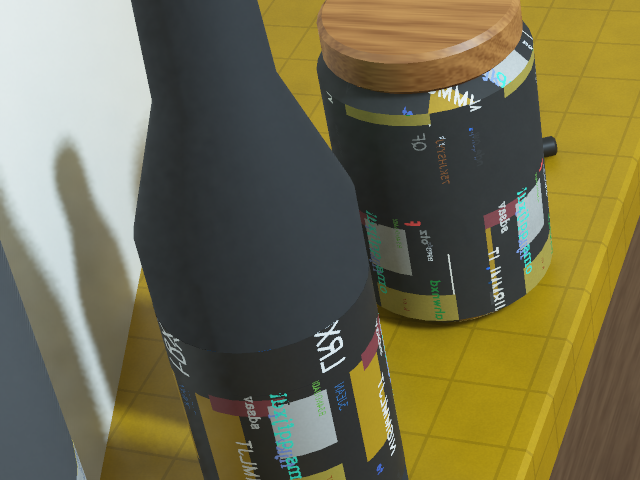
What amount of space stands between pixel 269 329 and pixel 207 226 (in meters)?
0.033

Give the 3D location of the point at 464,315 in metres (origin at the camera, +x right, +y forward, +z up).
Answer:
(0.052, 0.582, -0.027)

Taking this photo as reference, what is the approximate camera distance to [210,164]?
397 mm

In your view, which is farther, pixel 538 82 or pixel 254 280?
pixel 538 82

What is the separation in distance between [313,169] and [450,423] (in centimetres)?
16.9

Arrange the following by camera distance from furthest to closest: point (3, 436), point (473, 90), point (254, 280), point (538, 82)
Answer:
point (538, 82) > point (473, 90) > point (254, 280) > point (3, 436)

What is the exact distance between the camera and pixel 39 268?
514 mm

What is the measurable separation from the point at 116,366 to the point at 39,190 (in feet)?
0.315

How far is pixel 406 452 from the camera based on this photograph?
0.544 m

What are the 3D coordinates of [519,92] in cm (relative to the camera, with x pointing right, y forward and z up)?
(6.7, 54.2, 4.9)

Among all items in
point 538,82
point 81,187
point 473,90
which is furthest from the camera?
point 538,82

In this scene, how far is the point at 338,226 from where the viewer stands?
415 mm

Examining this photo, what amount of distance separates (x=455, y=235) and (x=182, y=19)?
20.5 centimetres

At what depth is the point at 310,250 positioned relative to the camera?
40.9 centimetres

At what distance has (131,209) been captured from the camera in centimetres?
64.1

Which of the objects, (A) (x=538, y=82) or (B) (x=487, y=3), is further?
(A) (x=538, y=82)

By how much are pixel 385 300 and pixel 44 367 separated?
274 mm

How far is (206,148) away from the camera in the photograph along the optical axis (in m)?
0.396

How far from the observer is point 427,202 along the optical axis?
55.1 centimetres

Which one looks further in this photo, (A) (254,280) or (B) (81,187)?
(B) (81,187)

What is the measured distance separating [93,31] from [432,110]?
0.152 meters

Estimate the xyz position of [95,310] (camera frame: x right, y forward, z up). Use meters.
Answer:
(-0.079, 0.574, -0.025)

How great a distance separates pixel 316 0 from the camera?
79.4 cm
